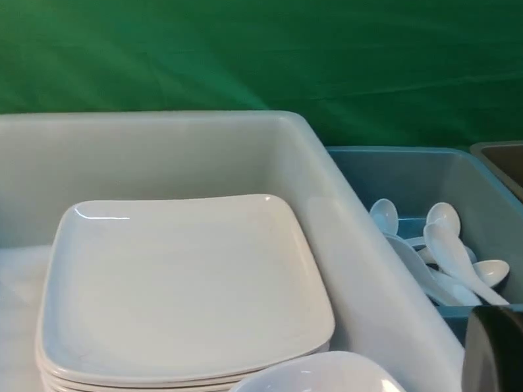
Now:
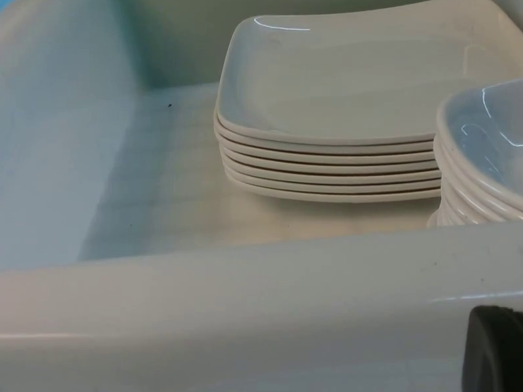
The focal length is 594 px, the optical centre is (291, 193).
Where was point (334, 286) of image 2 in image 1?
out of view
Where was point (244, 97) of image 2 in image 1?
[66, 310]
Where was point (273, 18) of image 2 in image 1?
[101, 204]
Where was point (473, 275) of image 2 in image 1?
out of view
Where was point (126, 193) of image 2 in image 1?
out of view
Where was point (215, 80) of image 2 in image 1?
[41, 243]
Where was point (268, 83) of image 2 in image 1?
[90, 290]
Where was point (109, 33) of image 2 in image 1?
out of view
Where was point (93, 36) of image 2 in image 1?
out of view
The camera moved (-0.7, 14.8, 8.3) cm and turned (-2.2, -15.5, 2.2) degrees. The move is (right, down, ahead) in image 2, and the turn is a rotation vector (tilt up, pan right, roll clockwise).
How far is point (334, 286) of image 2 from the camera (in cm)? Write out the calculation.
In image 1: out of view, so can't triangulate
Depth ≈ 13.6 cm
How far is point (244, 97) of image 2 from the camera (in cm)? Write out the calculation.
In image 1: (66, 310)
Lens distortion: small
With the camera's turn undone = (66, 310) rotated by (2.2, 15.5, -2.2) degrees = (241, 285)
Disparity in y = 285 − 97 = 188 px
Pixels from centre = 285 − 193 = 92 px
Depth = (focal length × move down − pixels from centre × move ahead) ÷ disparity = (594 × 14.8 − 92 × 8.3) ÷ 188 = (8791.2 − 763.6) ÷ 188 = 8027.6 ÷ 188 = 42.7 cm
